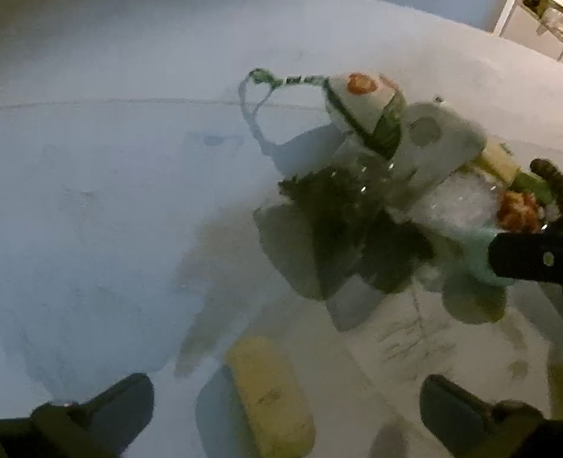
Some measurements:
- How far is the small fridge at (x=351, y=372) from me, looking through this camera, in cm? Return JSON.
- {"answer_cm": null}
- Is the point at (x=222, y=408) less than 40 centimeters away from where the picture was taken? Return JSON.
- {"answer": true}
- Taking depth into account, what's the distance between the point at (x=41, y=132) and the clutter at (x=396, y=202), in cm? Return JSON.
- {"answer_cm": 22.0}
